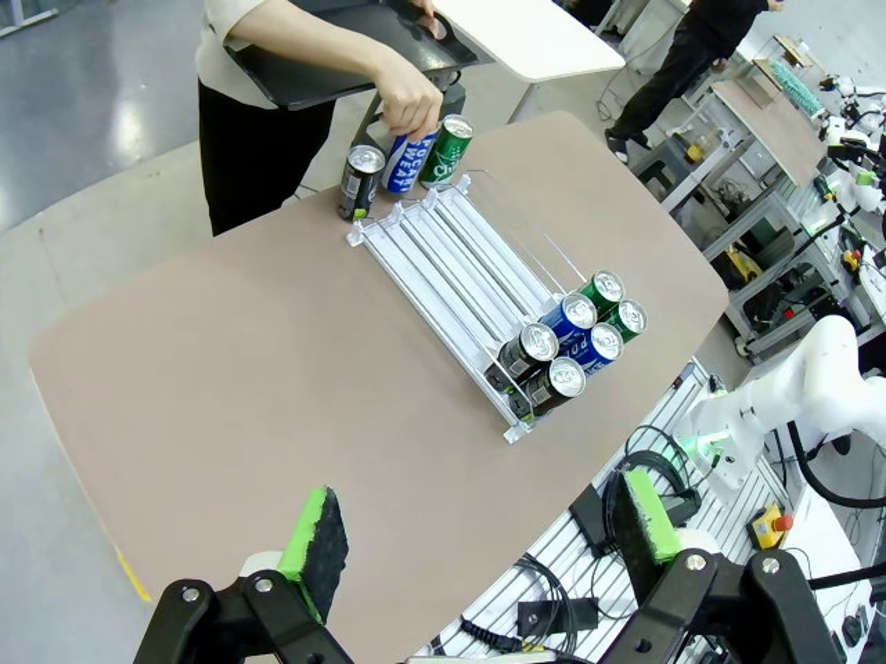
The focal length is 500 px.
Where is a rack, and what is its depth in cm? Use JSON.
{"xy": [468, 280], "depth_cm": 75.7}
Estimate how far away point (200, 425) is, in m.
0.540
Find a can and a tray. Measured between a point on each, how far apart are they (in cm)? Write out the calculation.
Can: at (364, 165), depth ≈ 64.8 cm
Tray: at (294, 83), depth ≈ 64.6 cm
Gap in the image plane ≈ 17.7 cm
Depth gap = 64.8 - 64.6 = 0.2 cm
Total distance = √(gap in the image plane² + depth gap²) = √(17.7² + 0.2²) = 17.7 cm
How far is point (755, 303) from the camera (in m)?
2.434
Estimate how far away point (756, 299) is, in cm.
242.3
